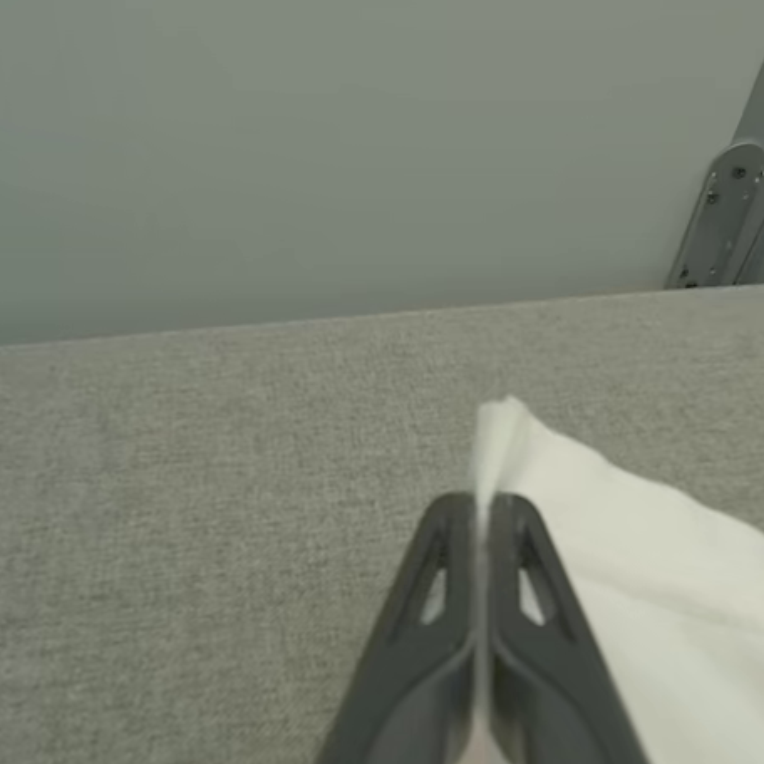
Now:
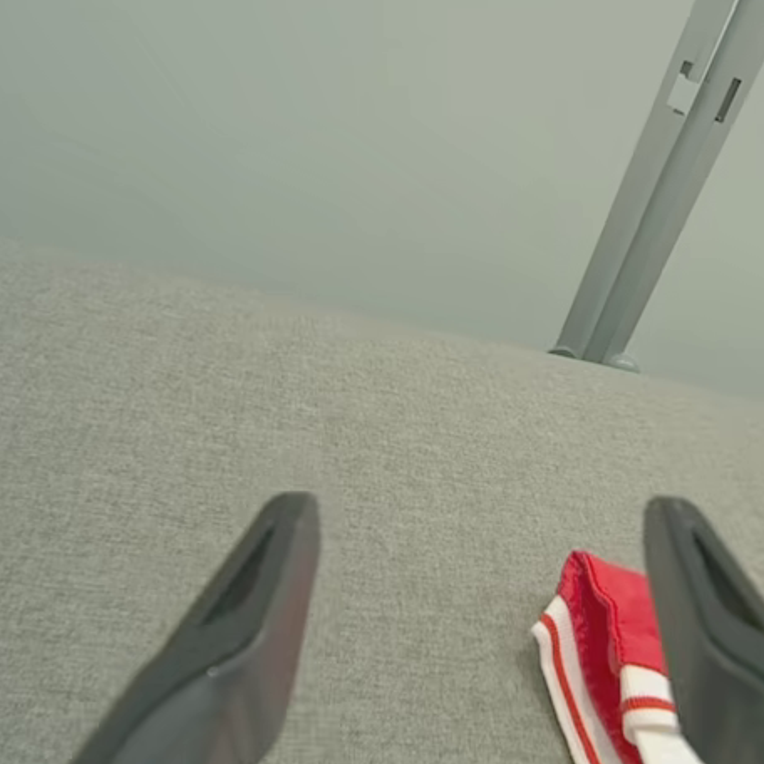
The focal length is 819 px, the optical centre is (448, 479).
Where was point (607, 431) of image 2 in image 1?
out of view
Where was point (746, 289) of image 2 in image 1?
out of view
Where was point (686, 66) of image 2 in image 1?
out of view
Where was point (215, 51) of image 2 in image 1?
out of view
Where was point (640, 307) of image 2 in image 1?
out of view
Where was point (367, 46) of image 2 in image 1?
out of view
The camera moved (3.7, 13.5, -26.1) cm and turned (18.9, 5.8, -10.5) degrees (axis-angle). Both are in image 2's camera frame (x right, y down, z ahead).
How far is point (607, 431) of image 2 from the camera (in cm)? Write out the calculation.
Same point in image 1: out of view, so can't triangulate
Depth ≈ 39.0 cm
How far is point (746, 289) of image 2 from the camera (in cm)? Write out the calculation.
Same point in image 1: out of view, so can't triangulate
Depth ≈ 77.5 cm
